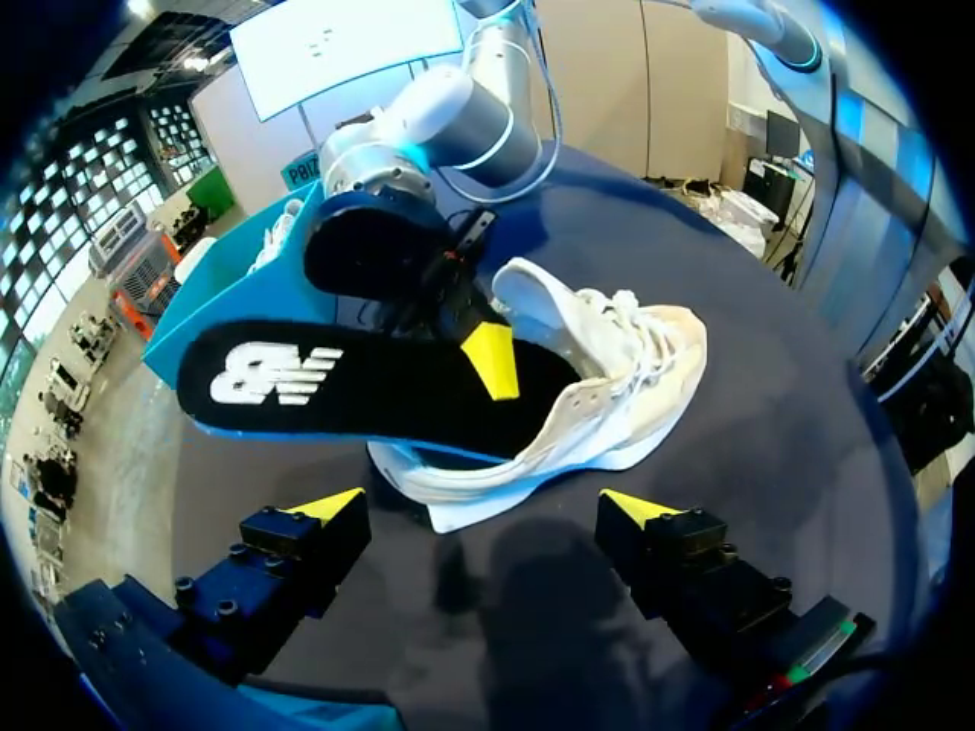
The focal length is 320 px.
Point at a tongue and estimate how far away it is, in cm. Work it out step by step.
Pixel: (523, 285)
Edges: (496, 276), (624, 372)
Span in the image = sqrt((624 - 496)**2 + (372 - 276)**2) = 160 px
Real span ~ 9.4 cm
Distance from the camera = focal length * real span / span in the image = 320 * 9.4 / 160 = 18.8 cm
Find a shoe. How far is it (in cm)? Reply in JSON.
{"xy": [637, 357], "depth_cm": 18.7}
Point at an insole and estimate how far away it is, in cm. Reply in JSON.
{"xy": [387, 387], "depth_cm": 12.8}
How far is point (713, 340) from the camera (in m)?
0.29
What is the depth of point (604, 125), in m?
1.64
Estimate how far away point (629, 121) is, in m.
1.60
